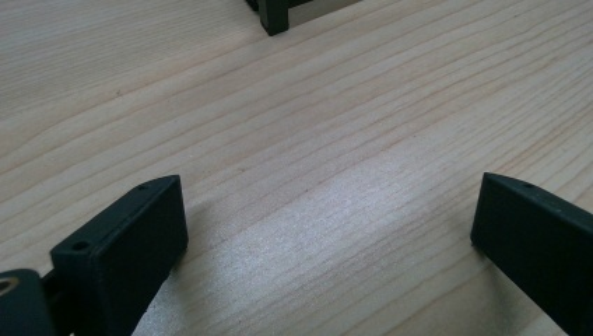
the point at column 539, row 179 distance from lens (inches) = 4.4
